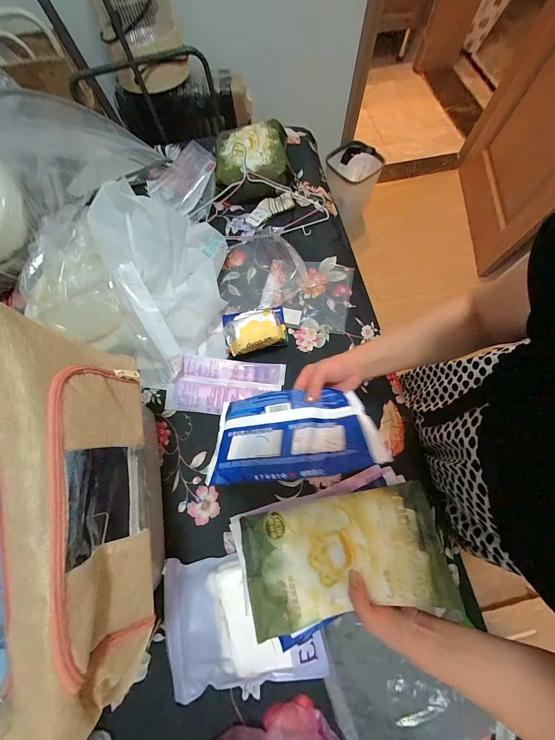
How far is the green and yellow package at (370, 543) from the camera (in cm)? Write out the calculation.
Edge pixels: (246, 580), (443, 551)
Real span ≈ 25.2 cm
Span in the image = √((443 - 246)² + (580 - 551)²) = 199 px
Focal length ≈ 260 px
Depth = focal length · real span / span in the image = 260 · 25.2 / 199 = 32.9 cm
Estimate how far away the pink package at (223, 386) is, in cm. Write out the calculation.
Edge pixels: (175, 379), (281, 390)
Real span ≈ 25.0 cm
Span in the image = √((281 - 175)² + (390 - 379)²) = 107 px
Depth = focal length · real span / span in the image = 260 · 25.0 / 107 = 60.7 cm
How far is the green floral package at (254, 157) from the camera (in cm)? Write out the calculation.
Edge pixels: (256, 123), (256, 203)
Real span ≈ 23.9 cm
Span in the image = 203 - 123 = 80 px
Depth = focal length · real span / span in the image = 260 · 23.9 / 80 = 77.7 cm
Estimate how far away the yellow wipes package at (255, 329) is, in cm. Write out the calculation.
Edge pixels: (224, 336), (285, 326)
Real span ≈ 15.0 cm
Span in the image = √((285 - 224)² + (336 - 326)²) = 62 px
Depth = focal length · real span / span in the image = 260 · 15.0 / 62 = 62.9 cm
